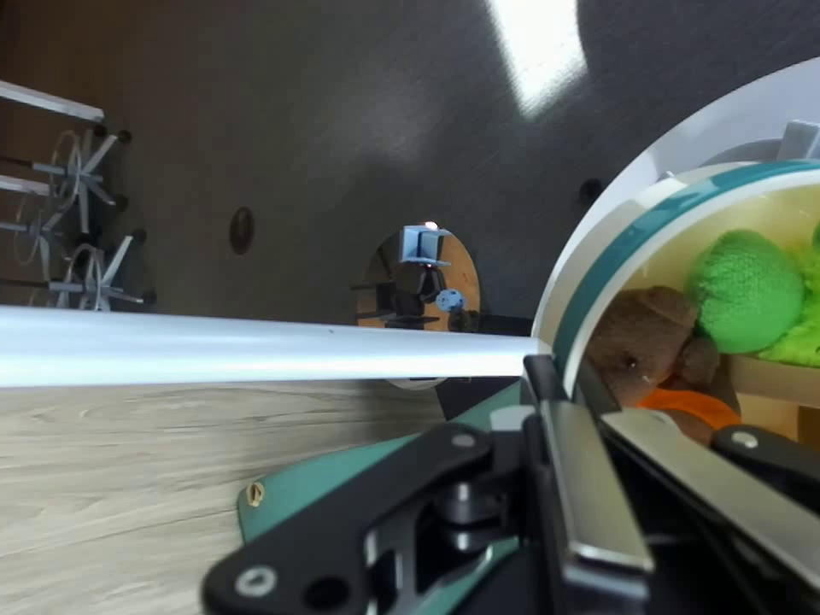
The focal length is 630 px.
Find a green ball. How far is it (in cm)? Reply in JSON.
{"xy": [746, 287], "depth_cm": 17.2}
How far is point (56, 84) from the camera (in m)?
4.899
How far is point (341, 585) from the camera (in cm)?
9.0
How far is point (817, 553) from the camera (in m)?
0.080
